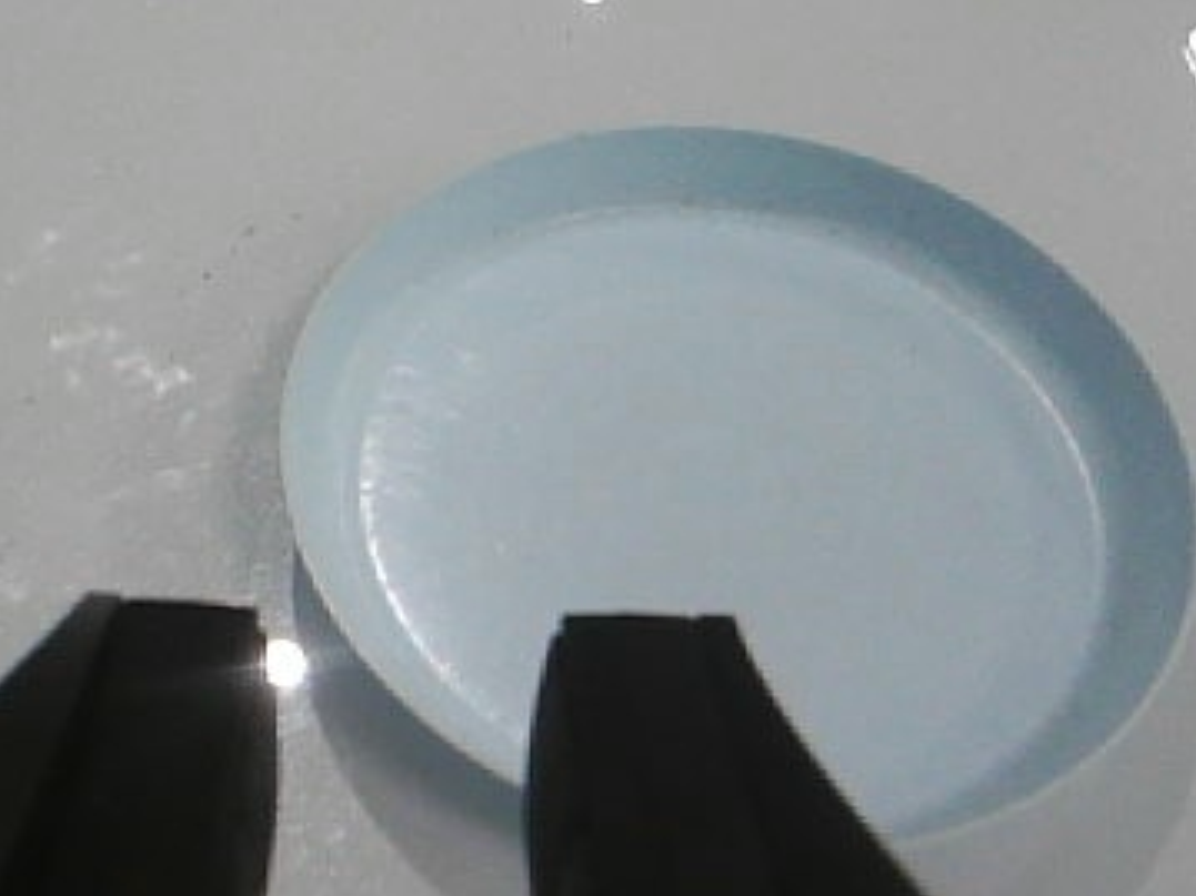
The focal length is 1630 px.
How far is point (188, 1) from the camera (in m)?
0.476
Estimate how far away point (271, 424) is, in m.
0.368
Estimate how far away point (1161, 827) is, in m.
0.302
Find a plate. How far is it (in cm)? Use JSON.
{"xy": [647, 371], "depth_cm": 37.7}
